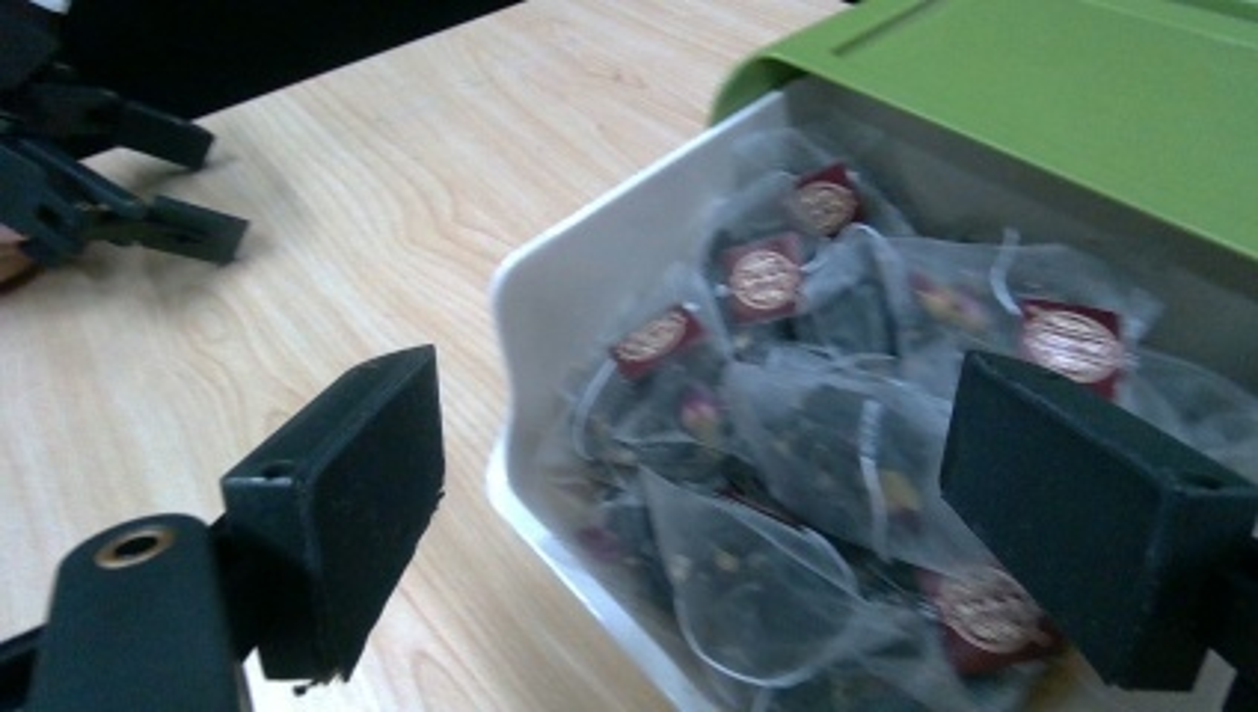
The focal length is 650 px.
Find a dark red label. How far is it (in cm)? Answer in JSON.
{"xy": [669, 333], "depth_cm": 14.6}
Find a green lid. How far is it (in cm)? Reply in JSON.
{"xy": [1102, 87], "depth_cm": 15.9}
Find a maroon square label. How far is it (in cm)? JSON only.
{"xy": [1072, 342], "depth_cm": 12.6}
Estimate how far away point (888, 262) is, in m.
0.154
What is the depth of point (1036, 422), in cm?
7.6
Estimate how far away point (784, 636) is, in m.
0.126
